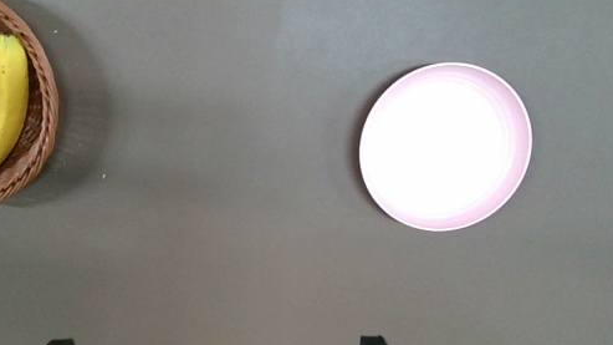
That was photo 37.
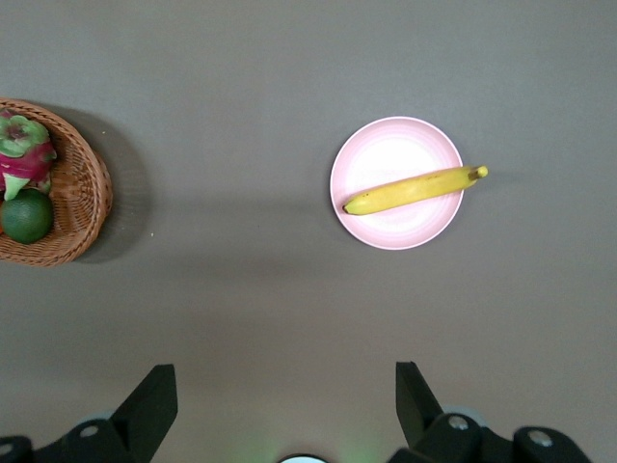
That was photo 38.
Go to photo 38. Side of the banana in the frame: right.
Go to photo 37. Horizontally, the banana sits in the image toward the left.
